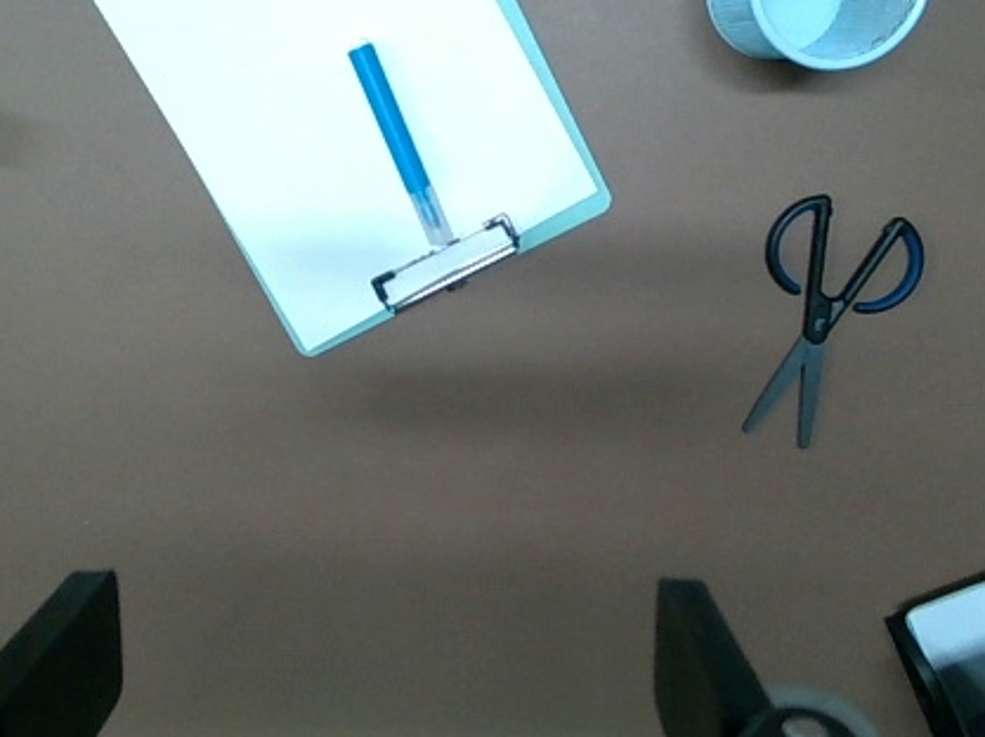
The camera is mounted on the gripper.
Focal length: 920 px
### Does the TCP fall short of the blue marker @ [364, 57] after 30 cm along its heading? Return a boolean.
True

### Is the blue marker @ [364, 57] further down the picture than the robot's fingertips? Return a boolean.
False

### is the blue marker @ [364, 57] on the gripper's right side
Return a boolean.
False

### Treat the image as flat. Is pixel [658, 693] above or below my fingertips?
Below

